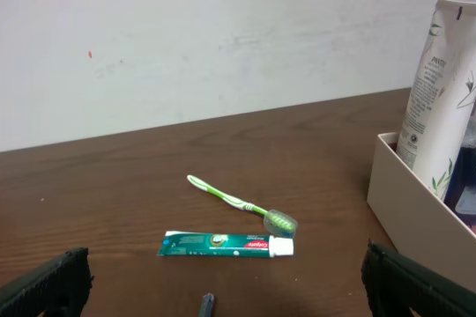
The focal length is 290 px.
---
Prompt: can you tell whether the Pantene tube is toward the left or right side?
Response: right

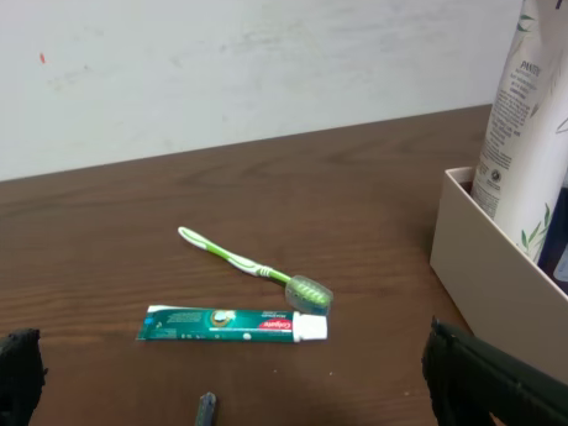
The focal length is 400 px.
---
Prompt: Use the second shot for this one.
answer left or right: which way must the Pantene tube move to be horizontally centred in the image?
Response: left

